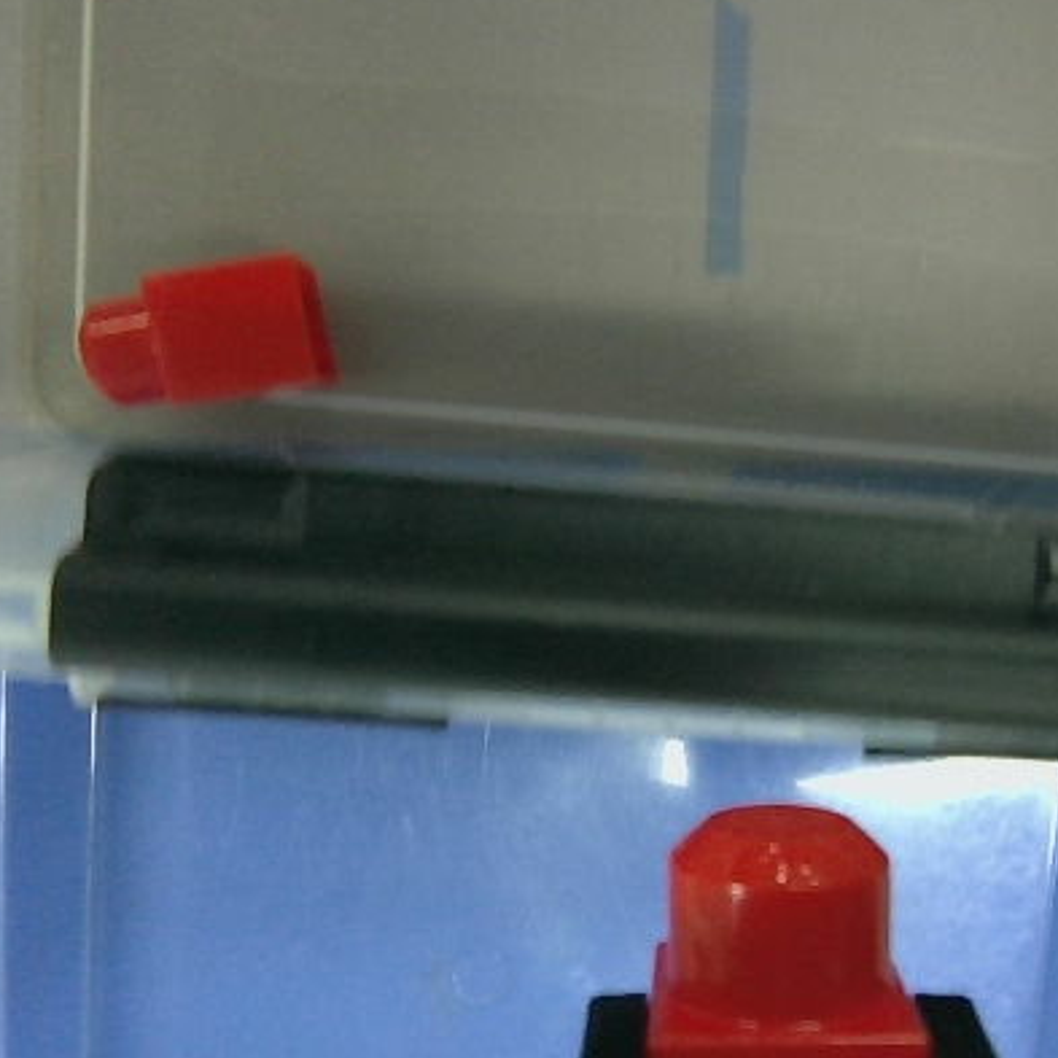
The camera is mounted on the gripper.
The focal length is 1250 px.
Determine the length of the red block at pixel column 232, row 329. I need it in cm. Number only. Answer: 5.8
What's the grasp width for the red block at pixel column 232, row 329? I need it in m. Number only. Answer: 0.032
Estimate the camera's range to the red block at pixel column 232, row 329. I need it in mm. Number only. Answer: 300
